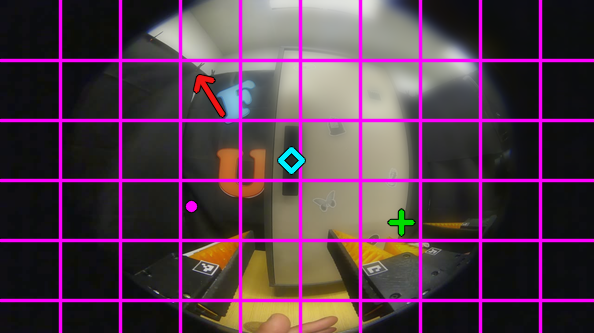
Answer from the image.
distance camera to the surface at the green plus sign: 30 cm
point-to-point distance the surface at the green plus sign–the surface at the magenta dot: 98 cm
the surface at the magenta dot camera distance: 69 cm
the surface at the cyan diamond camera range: 30 cm
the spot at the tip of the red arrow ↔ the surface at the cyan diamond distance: 109 cm
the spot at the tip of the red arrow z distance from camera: 70 cm
